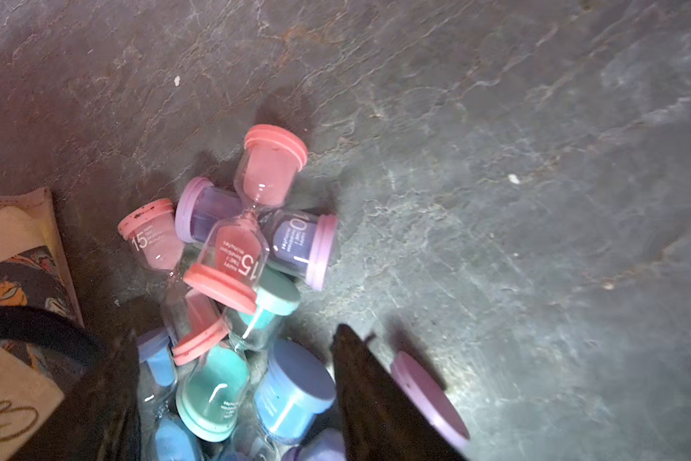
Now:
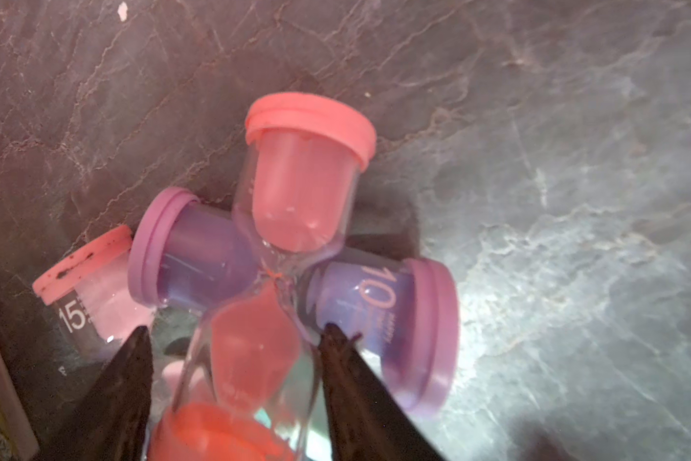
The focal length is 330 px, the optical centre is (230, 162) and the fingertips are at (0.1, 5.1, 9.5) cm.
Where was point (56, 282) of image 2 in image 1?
[134, 220]
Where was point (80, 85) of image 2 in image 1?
[148, 120]
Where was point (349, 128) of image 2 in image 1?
[295, 145]
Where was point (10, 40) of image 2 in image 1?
[108, 93]
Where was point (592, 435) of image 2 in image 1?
[425, 322]
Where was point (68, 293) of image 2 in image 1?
[139, 227]
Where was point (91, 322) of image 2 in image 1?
[151, 244]
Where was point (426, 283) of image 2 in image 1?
[322, 221]
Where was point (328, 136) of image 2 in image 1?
[284, 148]
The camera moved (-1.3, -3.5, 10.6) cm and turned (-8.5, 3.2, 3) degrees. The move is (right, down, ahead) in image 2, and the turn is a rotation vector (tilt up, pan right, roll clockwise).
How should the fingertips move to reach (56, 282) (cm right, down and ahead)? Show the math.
In image 1: (134, 220)
Lens distortion: small
With the camera's turn undone = (134, 220) rotated by (8.5, -3.2, -3) degrees = (117, 176)
Shift in y = 176 - 282 = -106 px
Pixels from centre = 176 - 162 = 14 px
Depth = (focal length * move down - pixels from centre * move ahead) / shift = (330 * (-3.5) - 14 * 10.6) / (-106) = (-1155 - 148.4) / (-106) = -1303.4 / (-106) = 12.3 cm
Right of the camera ~ -6.4 cm
Down from the camera ~ 4.2 cm
Offset = (right, down, depth) - fingertips = (-6.4, 4.2, 12.3) - (0.1, 5.1, 9.5) = (-6.5, -0.9, 2.8) cm
Would the fingertips close on that exact spot? no
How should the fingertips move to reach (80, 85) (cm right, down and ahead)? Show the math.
In image 1: (148, 120)
Lens distortion: small
With the camera's turn undone = (148, 120) rotated by (8.5, -3.2, -3) degrees = (122, 73)
Shift in x = 122 - 80 = 42 px
Pixels from centre = 122 - 230 = -108 px
Depth = (focal length * move right - pixels from centre * move ahead) / shift = (330 * (-1.3) - (-108) * 10.6) / 42 = (-429 - (-1144.8)) / 42 = 715.8 / 42 = 17.0 cm
Right of the camera ~ -7.7 cm
Down from the camera ~ -3.7 cm
Offset = (right, down, depth) - fingertips = (-7.7, -3.7, 17.0) - (0.1, 5.1, 9.5) = (-7.8, -8.8, 7.5) cm
Would the fingertips close on that exact spot? no
